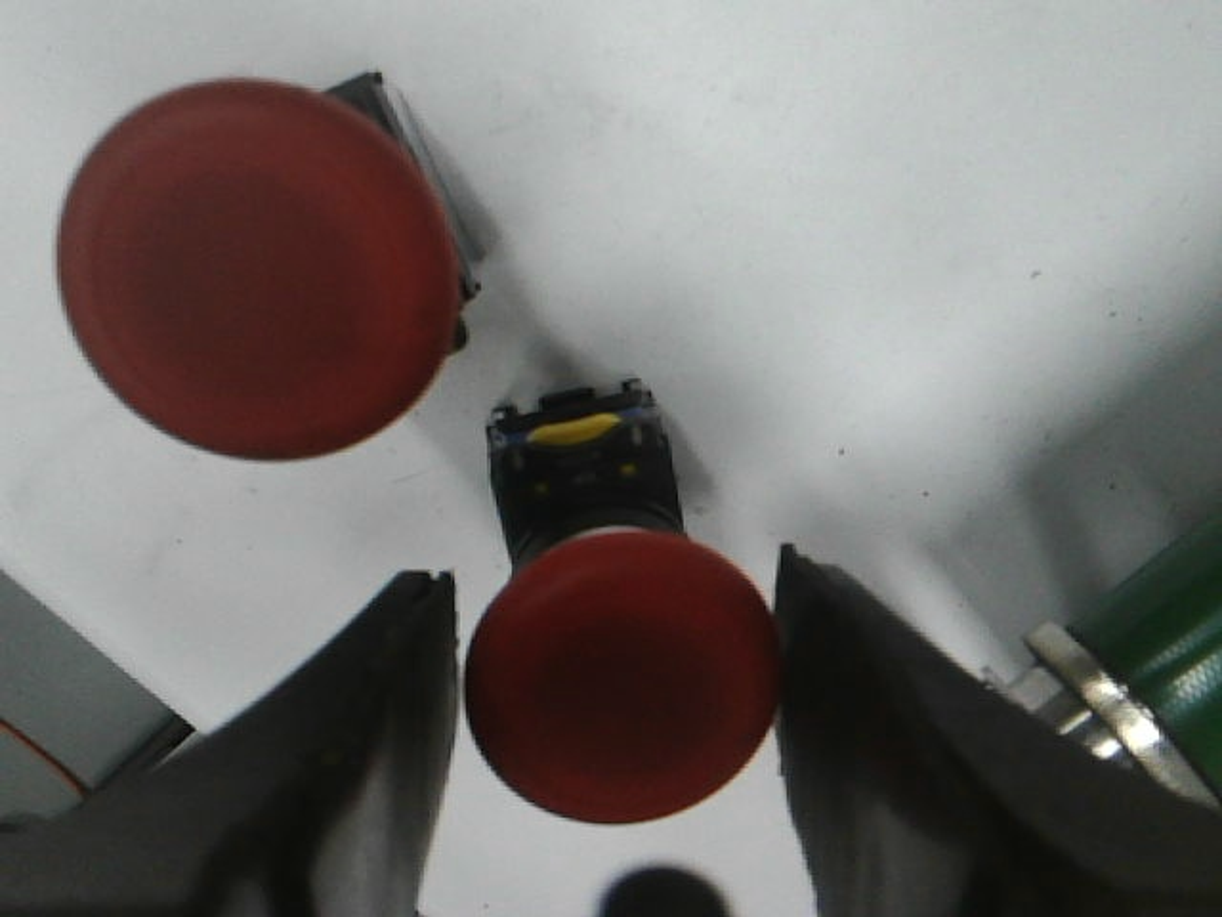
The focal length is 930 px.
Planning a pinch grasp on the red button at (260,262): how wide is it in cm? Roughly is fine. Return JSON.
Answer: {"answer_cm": 4}
